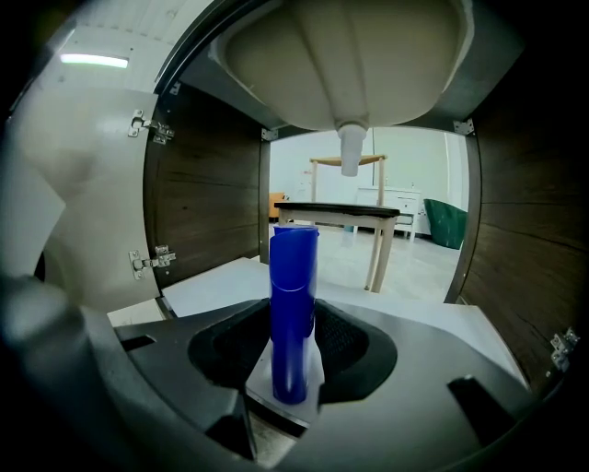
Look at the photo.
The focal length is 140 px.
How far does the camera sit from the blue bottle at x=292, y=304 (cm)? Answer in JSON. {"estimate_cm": 8.8}
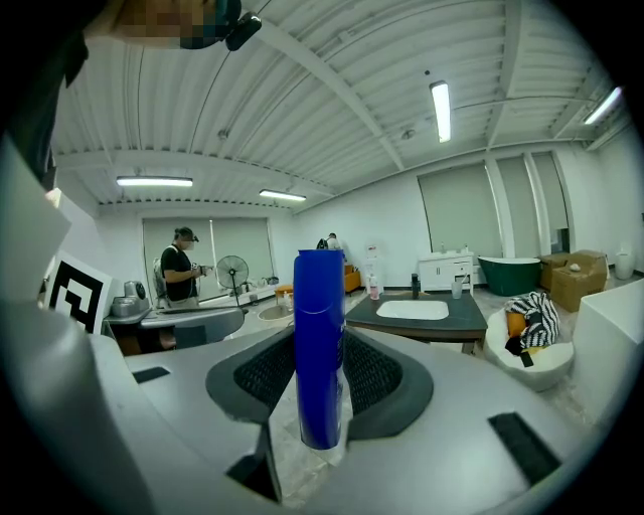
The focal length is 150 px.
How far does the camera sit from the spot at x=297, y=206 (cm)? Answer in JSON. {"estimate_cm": 494.4}
